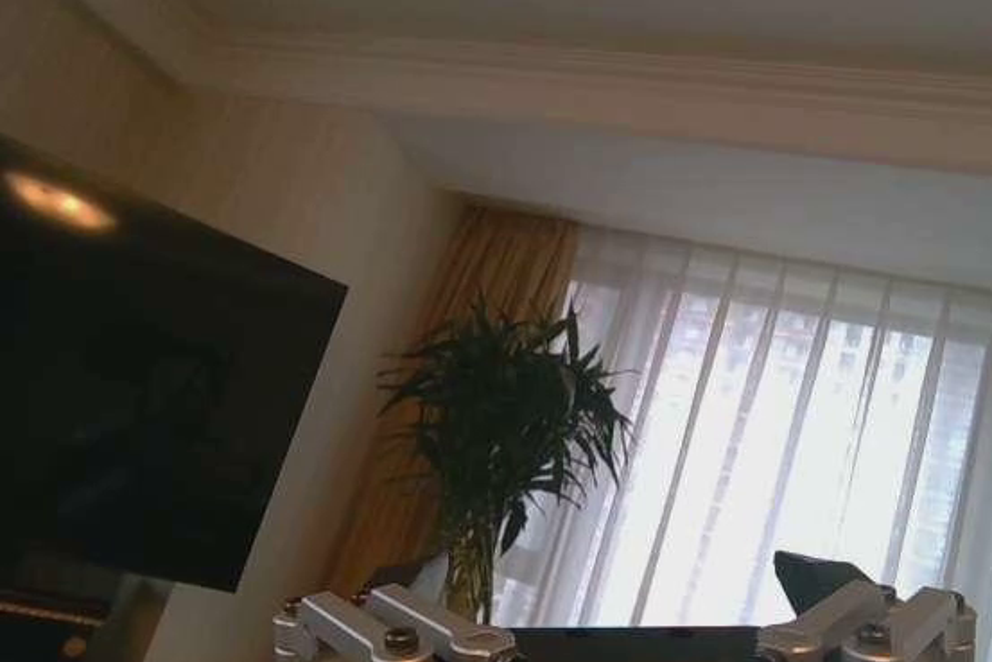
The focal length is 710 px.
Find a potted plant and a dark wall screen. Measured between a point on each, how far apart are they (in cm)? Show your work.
Potted plant: at (504, 431), depth ≈ 193.1 cm
Dark wall screen: at (146, 397), depth ≈ 177.6 cm
Offset across the image ≈ 89.7 cm
Depth offset = 193.1 − 177.6 = 15.5 cm
Distance = √(offset across the image² + depth offset²) = √(89.7² + 15.5²) = 91.0 cm
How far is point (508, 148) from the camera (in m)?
2.284
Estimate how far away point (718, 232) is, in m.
2.487
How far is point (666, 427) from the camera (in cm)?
265.1
